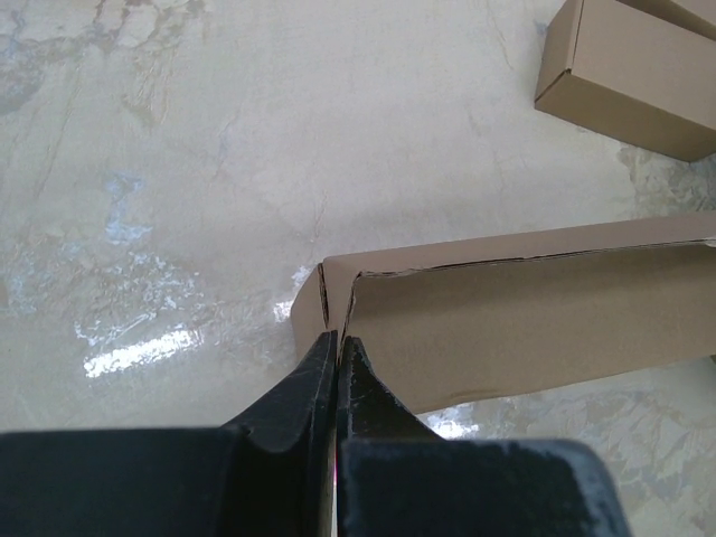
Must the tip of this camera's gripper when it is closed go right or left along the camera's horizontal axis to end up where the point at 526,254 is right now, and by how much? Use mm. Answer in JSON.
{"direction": "right", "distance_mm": 70}

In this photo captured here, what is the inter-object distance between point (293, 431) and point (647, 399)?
41.9 cm

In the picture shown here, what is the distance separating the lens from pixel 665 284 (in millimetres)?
186

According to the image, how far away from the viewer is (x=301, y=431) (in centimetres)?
7.1

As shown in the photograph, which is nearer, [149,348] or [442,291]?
[442,291]

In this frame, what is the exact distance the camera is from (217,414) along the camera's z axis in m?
0.317

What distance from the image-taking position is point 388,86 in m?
0.388

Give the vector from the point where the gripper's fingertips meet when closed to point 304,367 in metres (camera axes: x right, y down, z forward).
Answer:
(-0.007, -0.001, -0.039)

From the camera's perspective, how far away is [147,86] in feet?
1.138

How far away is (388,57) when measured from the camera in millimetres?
393

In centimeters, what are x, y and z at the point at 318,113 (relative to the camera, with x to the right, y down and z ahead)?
(-4.0, -13.5, 37.1)

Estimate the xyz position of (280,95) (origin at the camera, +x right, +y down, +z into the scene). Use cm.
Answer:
(-7.2, -14.9, 36.7)

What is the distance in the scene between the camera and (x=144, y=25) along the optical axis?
0.355 meters

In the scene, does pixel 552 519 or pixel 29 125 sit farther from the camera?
pixel 29 125

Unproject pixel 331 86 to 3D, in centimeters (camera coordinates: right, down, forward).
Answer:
(-2.9, -16.1, 37.8)

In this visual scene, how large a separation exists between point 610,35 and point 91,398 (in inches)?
20.14

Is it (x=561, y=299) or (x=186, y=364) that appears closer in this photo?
(x=561, y=299)

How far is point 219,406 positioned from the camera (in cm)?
31.8

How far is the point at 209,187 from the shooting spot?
0.343 m

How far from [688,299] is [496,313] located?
0.095m

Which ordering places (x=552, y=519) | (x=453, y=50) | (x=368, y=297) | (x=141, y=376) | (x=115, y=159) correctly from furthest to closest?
(x=453, y=50) → (x=115, y=159) → (x=141, y=376) → (x=368, y=297) → (x=552, y=519)

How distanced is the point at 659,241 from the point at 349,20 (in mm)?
334

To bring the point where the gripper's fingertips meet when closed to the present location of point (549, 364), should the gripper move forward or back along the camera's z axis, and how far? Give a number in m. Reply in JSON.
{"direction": "forward", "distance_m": 0.020}

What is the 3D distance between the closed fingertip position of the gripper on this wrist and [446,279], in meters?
0.047

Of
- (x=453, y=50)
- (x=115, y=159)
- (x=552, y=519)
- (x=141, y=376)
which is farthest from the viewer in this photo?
(x=453, y=50)

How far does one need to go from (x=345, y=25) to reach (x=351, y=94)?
69 millimetres

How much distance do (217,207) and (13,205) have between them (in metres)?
0.143
